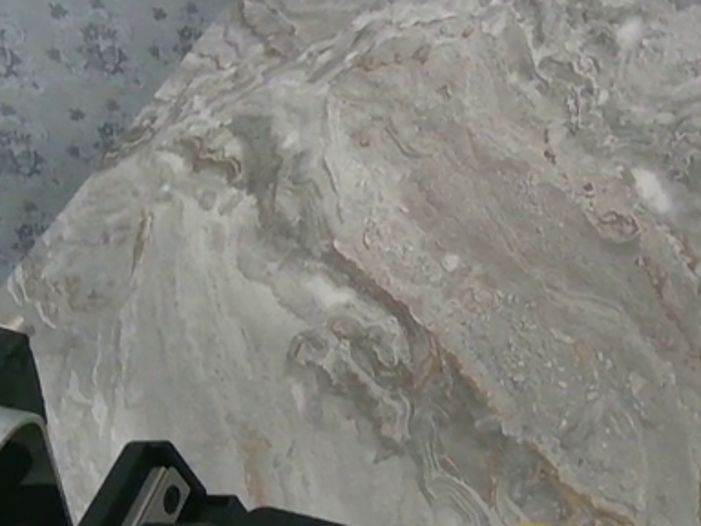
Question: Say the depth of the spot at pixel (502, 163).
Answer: Approximately 41 centimeters.

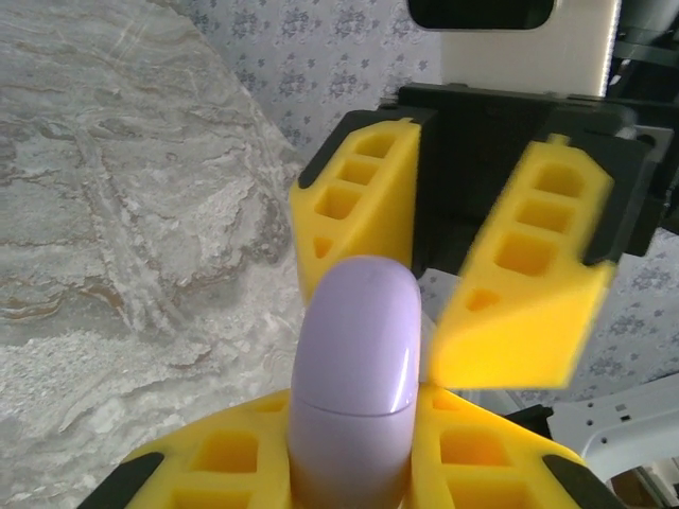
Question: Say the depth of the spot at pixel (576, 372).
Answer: Approximately 73 centimeters.

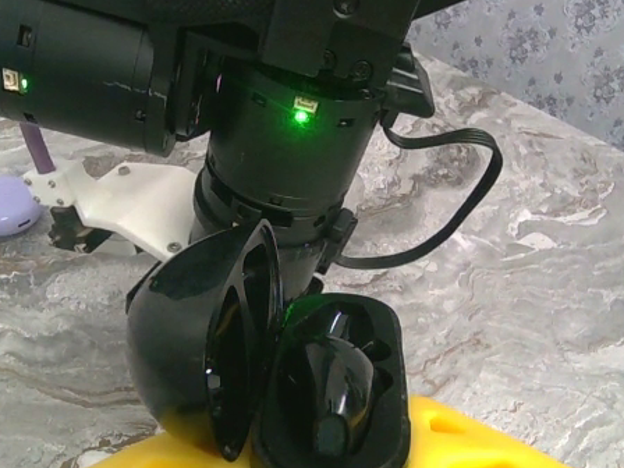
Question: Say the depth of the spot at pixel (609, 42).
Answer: Approximately 62 centimeters.

